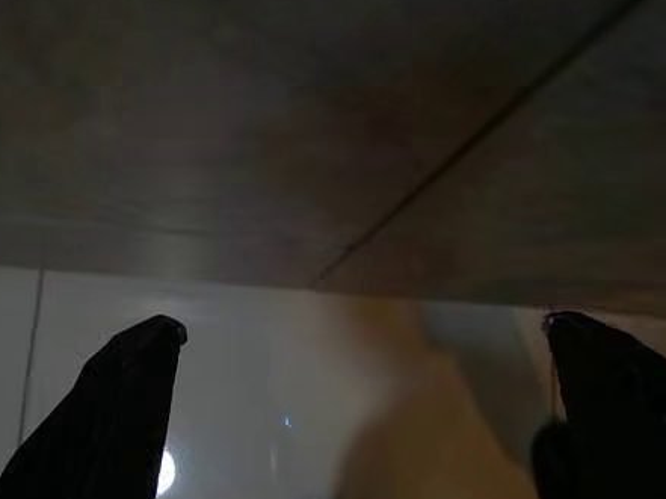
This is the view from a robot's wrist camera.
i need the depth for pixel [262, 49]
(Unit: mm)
~178 mm.
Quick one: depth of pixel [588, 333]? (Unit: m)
~0.098 m.
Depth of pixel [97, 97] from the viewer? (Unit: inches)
~8.5 in.
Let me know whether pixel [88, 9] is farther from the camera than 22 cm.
No.
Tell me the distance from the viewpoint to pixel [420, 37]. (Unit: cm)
~16.7 cm.
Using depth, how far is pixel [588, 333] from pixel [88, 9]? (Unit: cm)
~14.6 cm.
